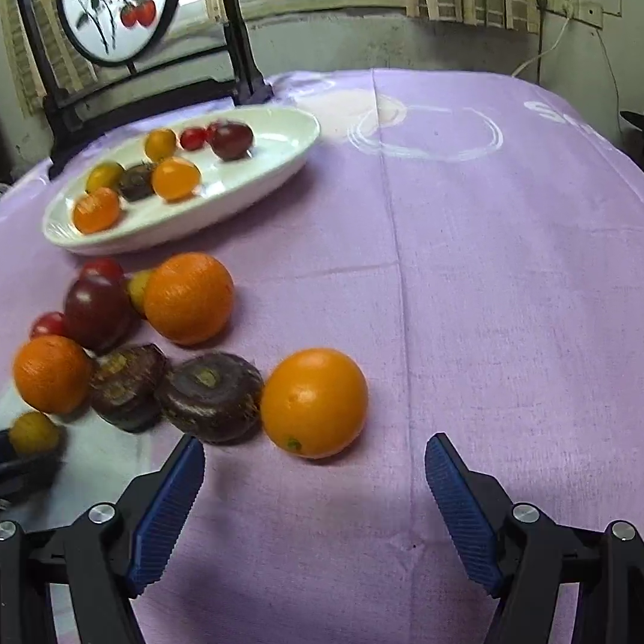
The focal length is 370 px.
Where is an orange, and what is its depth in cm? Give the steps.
Position in the image: (315, 396)
Edges: (305, 457), (323, 348)
Span in the image = √((323 - 305)² + (457 - 348)²) = 110 px
Real span ≈ 3.7 cm
Distance = focal length · real span / span in the image = 370 · 3.7 / 110 = 12.4 cm
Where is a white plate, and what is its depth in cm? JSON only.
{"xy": [285, 133], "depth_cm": 30.9}
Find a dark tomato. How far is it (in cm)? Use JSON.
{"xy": [51, 323], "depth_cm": 17.3}
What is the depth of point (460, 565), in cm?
9.9
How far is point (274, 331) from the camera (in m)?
0.18
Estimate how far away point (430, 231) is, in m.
0.21
